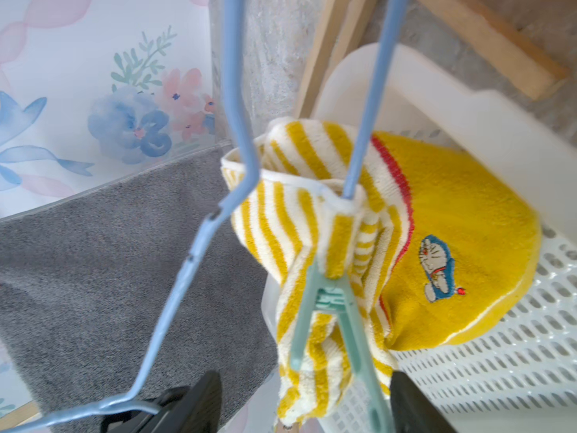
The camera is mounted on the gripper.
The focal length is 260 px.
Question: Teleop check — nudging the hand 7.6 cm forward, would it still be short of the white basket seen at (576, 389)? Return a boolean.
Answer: False

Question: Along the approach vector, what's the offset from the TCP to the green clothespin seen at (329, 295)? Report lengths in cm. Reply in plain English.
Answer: Along where the gripper points, the separation between its tips and the green clothespin seen at (329, 295) is 2.9 cm.

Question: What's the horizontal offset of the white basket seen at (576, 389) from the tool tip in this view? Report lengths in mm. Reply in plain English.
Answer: Laterally, the white basket seen at (576, 389) lies away from the gripper tips by 182 mm right.

